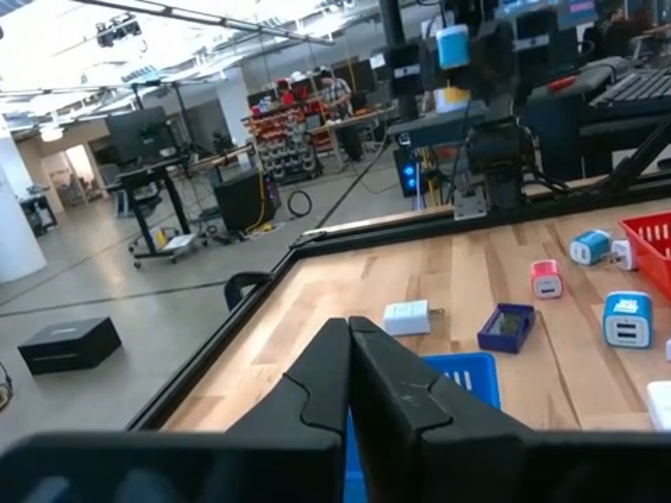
What's the camera depth reading for the surface at x=10, y=152 (feet)? Answer: ~15.6 ft
Work out how far the surface at x=9, y=347 is from the surface at x=250, y=213. I need it in feet. Answer: ~7.3 ft
how far away is the surface at x=424, y=235 from the surface at x=91, y=113
I need it in feet. Answer: ~17.1 ft
